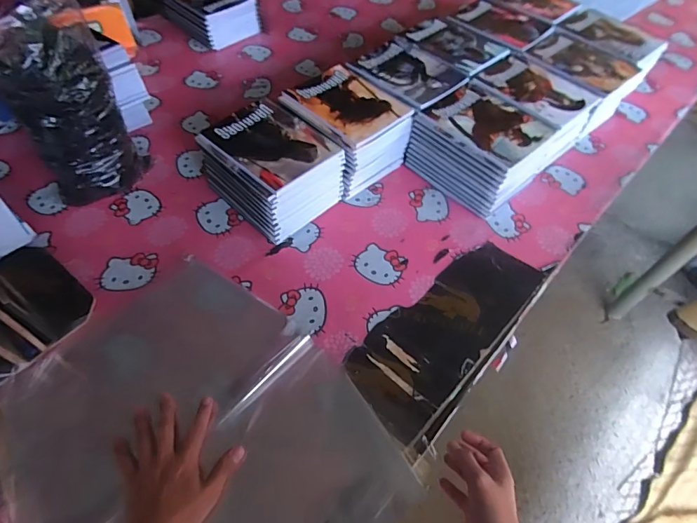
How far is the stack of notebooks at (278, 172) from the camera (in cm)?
74.2
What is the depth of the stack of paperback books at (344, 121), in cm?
81.2
